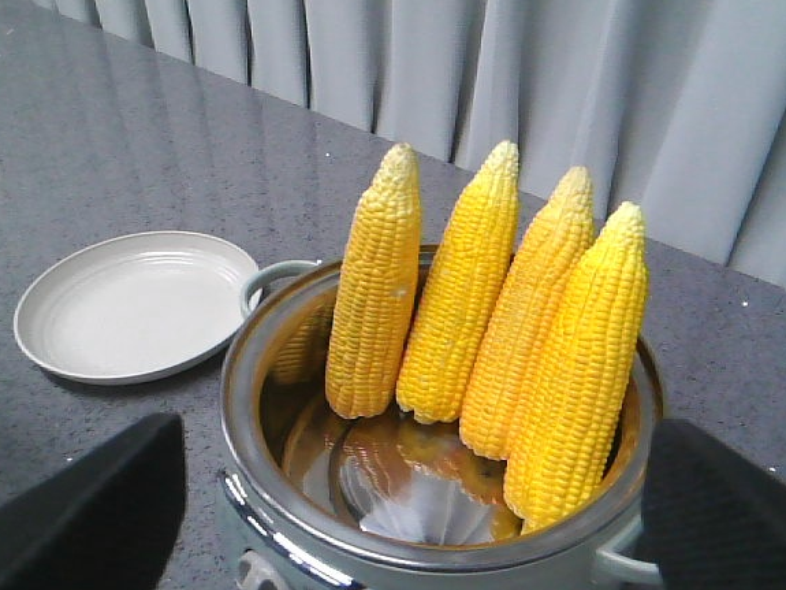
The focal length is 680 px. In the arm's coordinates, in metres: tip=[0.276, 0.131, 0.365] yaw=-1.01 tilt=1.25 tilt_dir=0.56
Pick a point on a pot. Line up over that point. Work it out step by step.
Pot: pixel (335, 578)
Where the gripper would land: below the image
Error right in the image ~ -0.034 m
Error up in the image ~ 0.077 m
Image right, in the arm's axes = (cos(yaw), sin(yaw)) = (cos(-1.01), sin(-1.01)) = (0.532, -0.847)
Image up, in the arm's axes = (-sin(yaw), cos(yaw)) = (0.847, 0.532)
Move = error right * image right + error up * image up = -0.034 * (0.532, -0.847) + 0.077 * (0.847, 0.532) = (0.047, 0.070) m
Goal = tip + move = (0.276, 0.131) + (0.047, 0.070) = (0.323, 0.201) m
Length of the move = sqrt(0.047**2 + 0.070**2) = 0.084 m
Lined up already (within 0.02 m)? 0.084 >= 0.02, so no
